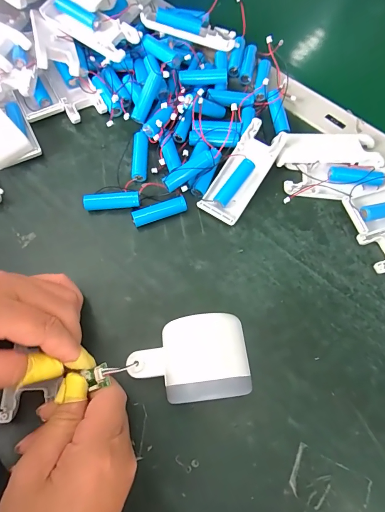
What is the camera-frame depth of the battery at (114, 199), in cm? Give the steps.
Edges: (82, 203), (139, 198)
Real size across the line of sight ≈ 5.3 cm
Size in pixels = √((139 − 82)² + (203 − 198)²) = 57 px
Focal length ≈ 330 px
Depth = focal length × real size / size in pixels = 330 × 5.3 / 57 = 30.7 cm
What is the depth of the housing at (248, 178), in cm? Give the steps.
Edges: (284, 132), (223, 222)
Real size across the line of sight ≈ 10.4 cm
Size in pixels = √((284 − 223)² + (222 − 132)²) = 109 px
Depth = focal length × real size / size in pixels = 330 × 10.4 / 109 = 31.5 cm
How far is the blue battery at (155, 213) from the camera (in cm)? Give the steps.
Edges: (133, 220), (186, 202)
Real size across the line of sight ≈ 5.2 cm
Size in pixels = √((186 − 133)² + (220 − 202)²) = 56 px
Depth = focal length × real size / size in pixels = 330 × 5.2 / 56 = 30.6 cm
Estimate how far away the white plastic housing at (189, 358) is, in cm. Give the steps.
Edges: (126, 360), (248, 360)
Real size across the line of sight ≈ 8.8 cm
Size in pixels = 248 − 126 = 122 px
Depth = focal length × real size / size in pixels = 330 × 8.8 / 122 = 23.8 cm
